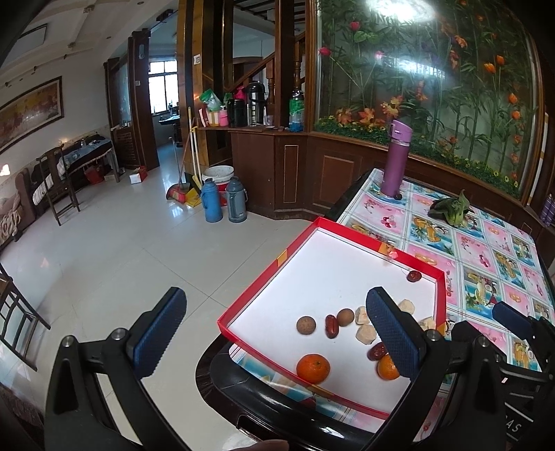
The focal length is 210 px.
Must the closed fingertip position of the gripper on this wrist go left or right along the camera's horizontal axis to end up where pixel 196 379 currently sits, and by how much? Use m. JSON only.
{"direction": "left", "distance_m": 0.096}

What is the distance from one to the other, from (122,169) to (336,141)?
351.7 cm

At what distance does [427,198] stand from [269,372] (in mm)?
658

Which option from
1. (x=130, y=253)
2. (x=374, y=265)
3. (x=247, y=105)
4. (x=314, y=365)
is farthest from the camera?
(x=247, y=105)

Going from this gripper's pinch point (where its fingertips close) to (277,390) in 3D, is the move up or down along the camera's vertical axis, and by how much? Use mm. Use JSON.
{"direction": "down", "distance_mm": 135}

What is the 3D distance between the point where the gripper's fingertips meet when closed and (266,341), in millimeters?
131

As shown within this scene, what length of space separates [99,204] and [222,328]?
2905 millimetres

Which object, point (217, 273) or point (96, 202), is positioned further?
point (96, 202)

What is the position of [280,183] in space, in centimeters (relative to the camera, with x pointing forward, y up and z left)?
(160.5, 34.7, -3.9)

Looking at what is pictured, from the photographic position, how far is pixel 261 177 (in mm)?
1622

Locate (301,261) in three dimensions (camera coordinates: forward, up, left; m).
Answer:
(0.328, -0.050, -0.040)

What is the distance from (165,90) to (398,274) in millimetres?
5633

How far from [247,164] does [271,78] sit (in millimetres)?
738

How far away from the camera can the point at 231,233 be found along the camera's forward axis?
64.07 inches

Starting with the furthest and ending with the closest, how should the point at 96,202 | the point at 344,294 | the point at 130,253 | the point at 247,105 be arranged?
the point at 96,202
the point at 247,105
the point at 130,253
the point at 344,294

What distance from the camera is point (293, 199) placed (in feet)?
5.610

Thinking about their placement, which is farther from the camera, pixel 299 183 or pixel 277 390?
pixel 299 183

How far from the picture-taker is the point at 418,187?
0.618 metres

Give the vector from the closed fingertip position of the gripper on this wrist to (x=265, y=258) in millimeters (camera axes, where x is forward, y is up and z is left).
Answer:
(1276, -165, 67)

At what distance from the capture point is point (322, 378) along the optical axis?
6.65 inches

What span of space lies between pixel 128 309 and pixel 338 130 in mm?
1786

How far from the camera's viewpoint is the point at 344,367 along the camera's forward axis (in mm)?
191

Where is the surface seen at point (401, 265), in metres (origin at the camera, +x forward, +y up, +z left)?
(0.321, -0.064, -0.219)

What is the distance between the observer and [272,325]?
0.238 m

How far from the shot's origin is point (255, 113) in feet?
5.173

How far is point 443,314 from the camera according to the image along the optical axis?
0.709ft
